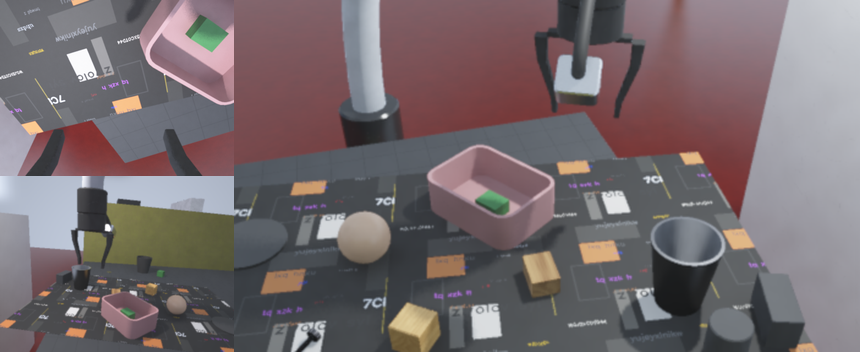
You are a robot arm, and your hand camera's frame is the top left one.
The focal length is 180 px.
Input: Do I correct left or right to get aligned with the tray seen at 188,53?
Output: That's right.
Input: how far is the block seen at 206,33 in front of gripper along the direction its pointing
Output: 11.6 centimeters forward.
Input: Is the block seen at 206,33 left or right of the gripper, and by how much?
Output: Close to 10.2 centimeters to the right.
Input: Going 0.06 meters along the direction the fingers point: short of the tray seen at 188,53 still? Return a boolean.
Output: True
